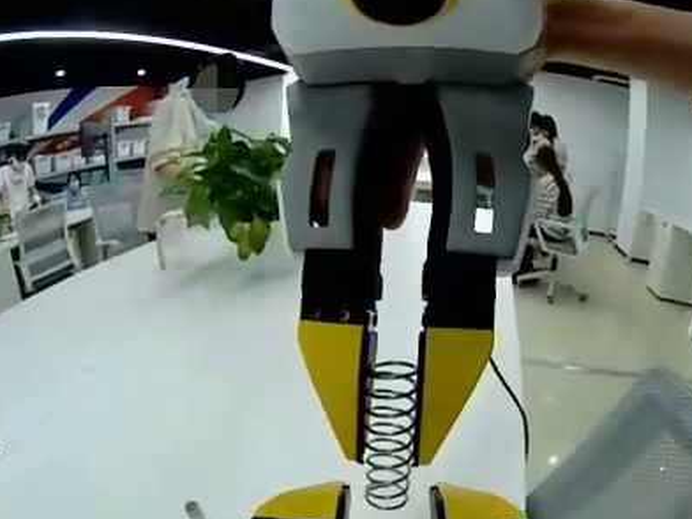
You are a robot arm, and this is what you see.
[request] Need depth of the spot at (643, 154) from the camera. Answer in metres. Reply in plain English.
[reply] Estimated at 3.185 m.
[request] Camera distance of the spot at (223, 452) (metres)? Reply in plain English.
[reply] Roughly 0.327 m from the viewpoint.
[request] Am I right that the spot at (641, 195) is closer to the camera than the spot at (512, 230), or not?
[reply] no
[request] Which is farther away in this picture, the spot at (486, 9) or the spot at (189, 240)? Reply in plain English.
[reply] The spot at (189, 240) sits farther back.
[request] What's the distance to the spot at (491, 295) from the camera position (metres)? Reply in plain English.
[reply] Approximately 0.104 m.
